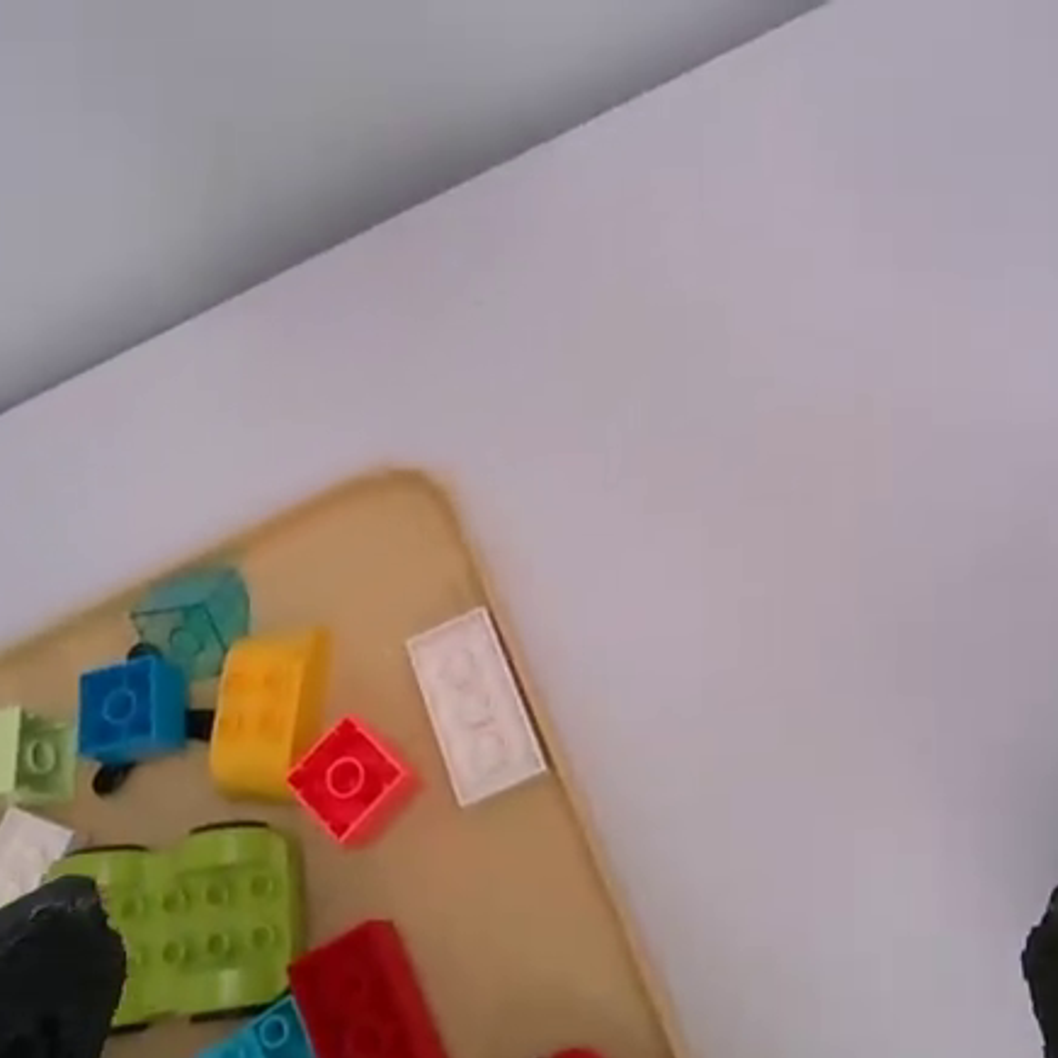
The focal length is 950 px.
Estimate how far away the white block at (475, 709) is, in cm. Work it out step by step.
Physical size ~ 6.3 cm
Endpoints: (444, 625), (505, 789)
Size in the image = sqrt((505 - 444)**2 + (789 - 625)**2) = 175 px
Depth = focal length * physical size / size in the image = 950 * 6.3 / 175 = 34.2 cm
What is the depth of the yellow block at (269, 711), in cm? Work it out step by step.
Physical size ~ 5.6 cm
Endpoints: (257, 797), (279, 641)
Size in the image = sqrt((279 - 257)**2 + (797 - 641)**2) = 158 px
Depth = focal length * physical size / size in the image = 950 * 5.6 / 158 = 33.7 cm
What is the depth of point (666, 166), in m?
0.409
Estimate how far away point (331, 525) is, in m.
0.380
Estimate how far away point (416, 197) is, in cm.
45.9
